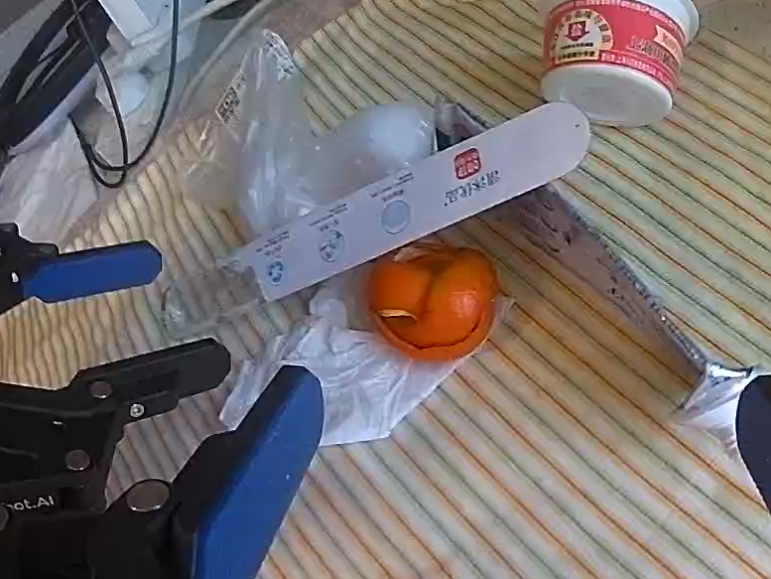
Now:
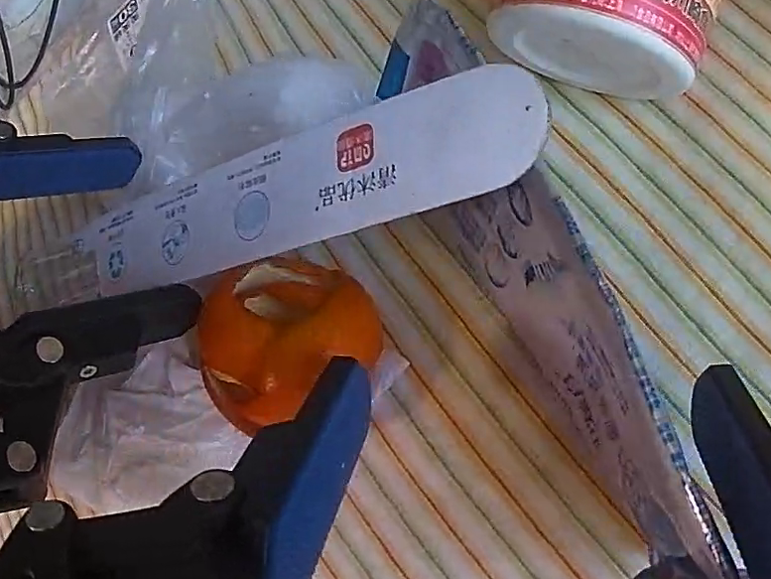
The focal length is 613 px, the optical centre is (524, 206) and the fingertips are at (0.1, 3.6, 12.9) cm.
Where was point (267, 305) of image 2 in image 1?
[421, 263]
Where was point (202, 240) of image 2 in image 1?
[355, 241]
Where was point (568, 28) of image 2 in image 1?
[594, 79]
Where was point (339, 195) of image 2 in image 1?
[460, 194]
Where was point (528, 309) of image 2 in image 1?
[576, 259]
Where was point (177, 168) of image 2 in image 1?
[305, 203]
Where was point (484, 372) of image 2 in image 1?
[566, 299]
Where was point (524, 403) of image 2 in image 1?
[596, 313]
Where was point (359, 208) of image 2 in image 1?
[475, 200]
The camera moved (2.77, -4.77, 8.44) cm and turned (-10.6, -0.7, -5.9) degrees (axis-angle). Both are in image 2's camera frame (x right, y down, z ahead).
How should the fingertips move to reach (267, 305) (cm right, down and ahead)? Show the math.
Match in image 1: (421, 263)
Lens distortion: noticeable, but triangulation still works here
Corrected for the turn = (421, 263) rotated by (10.6, 0.7, 5.9) degrees = (429, 139)
Parallax in y = 139 - 305 = -166 px
Pixels from centre = 139 - 206 = -67 px
Depth = (focal length · move down - pixels from centre · move ahead) / parallax = (613 · (-4.77) - (-67) · 8.44) / (-166) = (-2924.01 - (-565.48)) / (-166) = -2358.53 / (-166) = 14.2 cm
Right of the camera ≈ -6.4 cm
Down from the camera ≈ 2.5 cm
From the fingertips = (right, down, depth) - fingertips = (-6.4, 2.5, 14.2) - (0.1, 3.6, 12.9) = (-6.5, -1.1, 1.3) cm
If I closed now, would that point be between the fingertips? no
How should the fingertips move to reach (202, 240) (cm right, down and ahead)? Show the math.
Match in image 1: (355, 241)
Lens distortion: too large to triangulate
Estimated depth ≈ 13.9 cm
Right of the camera ≈ -8.1 cm
Down from the camera ≈ 0.9 cm
From the fingertips = (right, down, depth) - fingertips = (-8.1, 0.9, 13.9) - (0.1, 3.6, 12.9) = (-8.2, -2.7, 1.0) cm
If I closed now, would that point be between the fingertips? no
